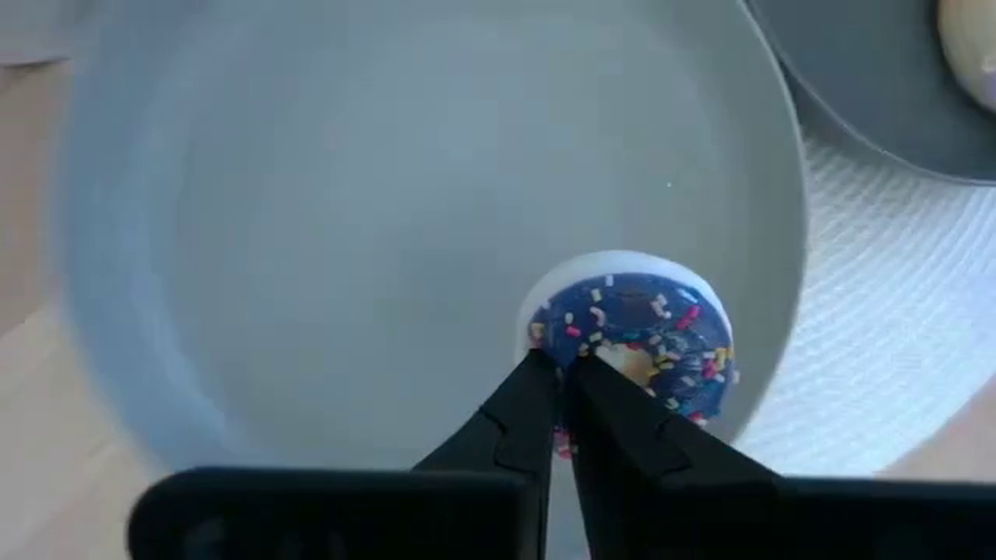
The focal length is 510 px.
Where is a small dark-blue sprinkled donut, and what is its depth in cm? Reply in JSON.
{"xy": [638, 336], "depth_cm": 10.0}
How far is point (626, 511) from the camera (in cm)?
6.3
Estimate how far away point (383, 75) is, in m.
0.145
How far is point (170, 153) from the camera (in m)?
0.132
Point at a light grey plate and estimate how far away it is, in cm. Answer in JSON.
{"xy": [312, 234], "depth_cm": 14.5}
